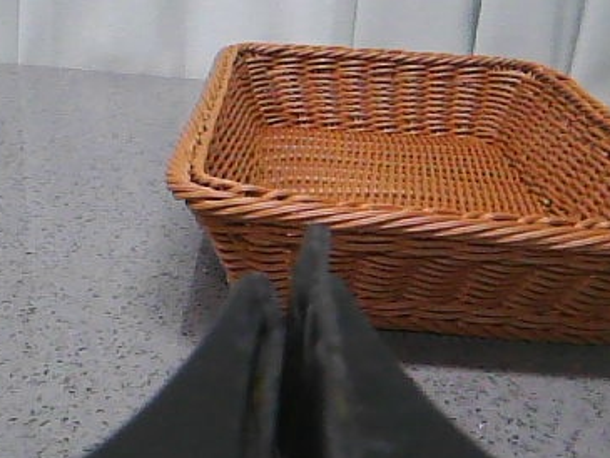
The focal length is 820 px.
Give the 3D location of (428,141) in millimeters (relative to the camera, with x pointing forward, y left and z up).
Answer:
(598, -91, 64)

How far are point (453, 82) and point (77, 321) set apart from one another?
0.366 metres

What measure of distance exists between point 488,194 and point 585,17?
354mm

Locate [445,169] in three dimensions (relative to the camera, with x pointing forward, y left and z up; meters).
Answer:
(0.539, -0.092, 0.039)

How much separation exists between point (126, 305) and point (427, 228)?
0.140 meters

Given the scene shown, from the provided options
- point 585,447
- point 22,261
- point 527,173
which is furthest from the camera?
point 527,173

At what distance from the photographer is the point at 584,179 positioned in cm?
46.2

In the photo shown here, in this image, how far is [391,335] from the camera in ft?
1.152

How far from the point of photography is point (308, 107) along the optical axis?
1.987ft

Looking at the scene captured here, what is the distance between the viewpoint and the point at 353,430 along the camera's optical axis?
0.244ft

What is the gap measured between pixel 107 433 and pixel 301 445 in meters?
0.201

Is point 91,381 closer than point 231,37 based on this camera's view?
Yes

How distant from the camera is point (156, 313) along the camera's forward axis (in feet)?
1.164

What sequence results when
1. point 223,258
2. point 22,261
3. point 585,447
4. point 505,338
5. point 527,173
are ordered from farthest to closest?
point 527,173 → point 22,261 → point 505,338 → point 223,258 → point 585,447

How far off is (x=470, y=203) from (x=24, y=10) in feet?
1.599

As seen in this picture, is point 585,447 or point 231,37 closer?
point 585,447

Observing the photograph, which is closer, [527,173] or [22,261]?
[22,261]

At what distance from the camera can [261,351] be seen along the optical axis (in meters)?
0.097

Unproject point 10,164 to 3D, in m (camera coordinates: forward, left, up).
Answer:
(0.513, 0.185, 0.040)

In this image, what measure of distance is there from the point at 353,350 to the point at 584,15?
2.466 feet

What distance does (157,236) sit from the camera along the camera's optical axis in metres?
0.428

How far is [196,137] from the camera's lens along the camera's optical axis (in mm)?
366

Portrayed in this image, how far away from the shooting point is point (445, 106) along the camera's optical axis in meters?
0.610
